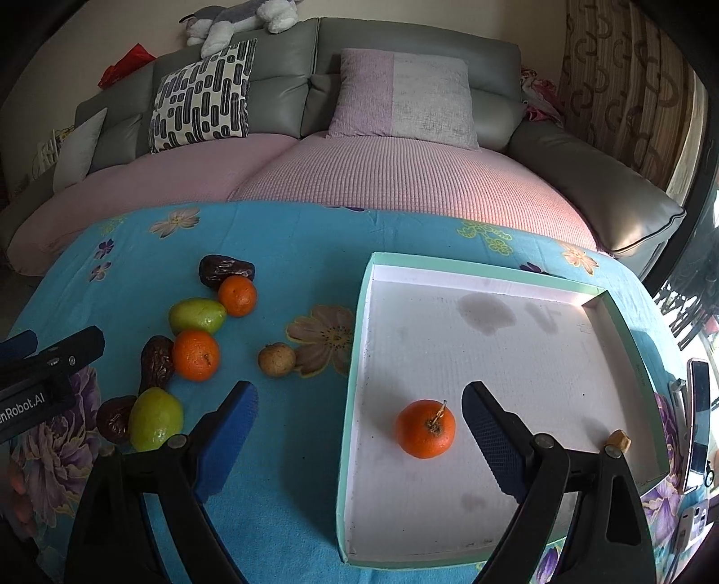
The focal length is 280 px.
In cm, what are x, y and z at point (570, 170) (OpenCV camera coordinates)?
(54.8, -35.7, 48.4)

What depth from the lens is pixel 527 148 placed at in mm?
637

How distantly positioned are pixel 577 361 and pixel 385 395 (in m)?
0.20

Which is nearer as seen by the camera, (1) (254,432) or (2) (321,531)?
(2) (321,531)

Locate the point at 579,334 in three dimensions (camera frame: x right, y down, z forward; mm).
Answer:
(236, 27, 224)

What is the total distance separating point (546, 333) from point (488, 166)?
45.4cm

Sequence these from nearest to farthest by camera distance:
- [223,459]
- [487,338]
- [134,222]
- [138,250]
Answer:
[223,459] → [487,338] → [138,250] → [134,222]

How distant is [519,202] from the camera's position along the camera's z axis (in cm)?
41.7

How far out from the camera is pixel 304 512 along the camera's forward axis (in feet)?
0.42

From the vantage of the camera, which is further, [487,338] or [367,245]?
[367,245]

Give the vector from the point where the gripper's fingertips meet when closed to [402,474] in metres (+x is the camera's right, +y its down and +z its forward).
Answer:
(0.026, 0.066, 0.018)

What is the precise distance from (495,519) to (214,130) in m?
0.99

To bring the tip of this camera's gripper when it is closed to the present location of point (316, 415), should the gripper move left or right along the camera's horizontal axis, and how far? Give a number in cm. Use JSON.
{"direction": "left", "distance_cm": 2.9}

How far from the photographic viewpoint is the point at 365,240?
11.97 inches

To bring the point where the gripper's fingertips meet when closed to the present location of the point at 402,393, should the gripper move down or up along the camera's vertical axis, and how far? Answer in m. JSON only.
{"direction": "down", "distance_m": 0.023}

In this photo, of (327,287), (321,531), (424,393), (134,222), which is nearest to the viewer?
(321,531)

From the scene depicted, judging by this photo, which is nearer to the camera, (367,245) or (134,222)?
(367,245)

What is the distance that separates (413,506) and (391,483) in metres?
0.02

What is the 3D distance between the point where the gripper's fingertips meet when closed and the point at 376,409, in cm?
5.8

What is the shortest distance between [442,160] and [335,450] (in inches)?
21.68

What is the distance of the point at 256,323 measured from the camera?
0.738 ft

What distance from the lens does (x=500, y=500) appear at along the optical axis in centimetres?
13.1

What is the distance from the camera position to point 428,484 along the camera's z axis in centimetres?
14.3

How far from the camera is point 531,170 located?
2.029 ft

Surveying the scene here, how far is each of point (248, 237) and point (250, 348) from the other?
158 mm

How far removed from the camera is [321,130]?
0.77 metres

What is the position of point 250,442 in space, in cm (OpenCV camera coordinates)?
(-7.1, 8.8, 15.6)
